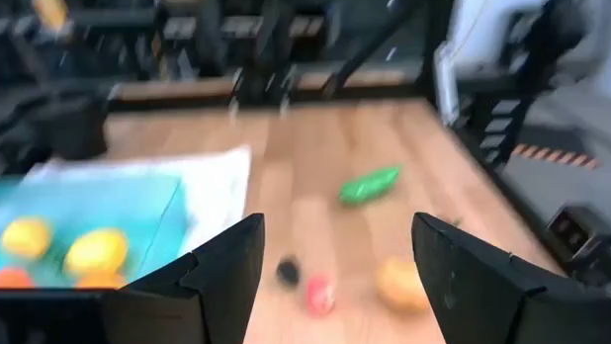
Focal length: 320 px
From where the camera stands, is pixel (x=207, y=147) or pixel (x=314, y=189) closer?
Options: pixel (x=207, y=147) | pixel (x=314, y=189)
pixel (x=314, y=189)

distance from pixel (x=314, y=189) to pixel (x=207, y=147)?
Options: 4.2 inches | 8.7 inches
8.7 inches

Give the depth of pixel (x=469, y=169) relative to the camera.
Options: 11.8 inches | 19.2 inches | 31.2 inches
19.2 inches

